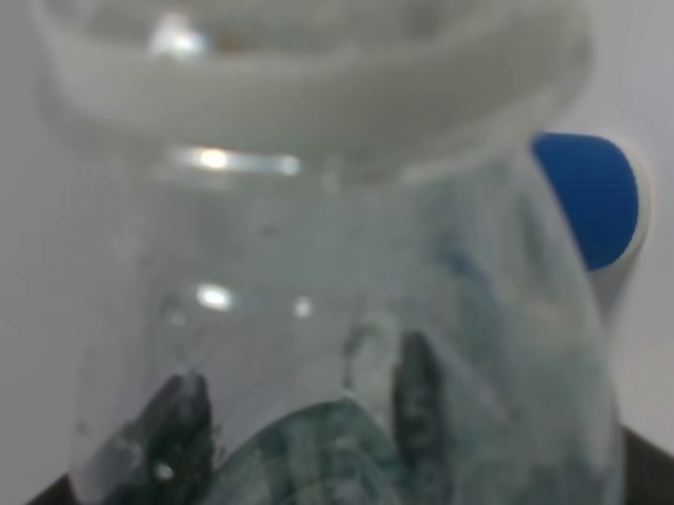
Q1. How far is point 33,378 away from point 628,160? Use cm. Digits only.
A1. 29.1

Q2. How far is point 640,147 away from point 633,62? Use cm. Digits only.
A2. 3.5

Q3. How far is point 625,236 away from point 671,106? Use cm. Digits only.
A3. 5.3

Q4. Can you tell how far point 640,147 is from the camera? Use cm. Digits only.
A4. 25.9

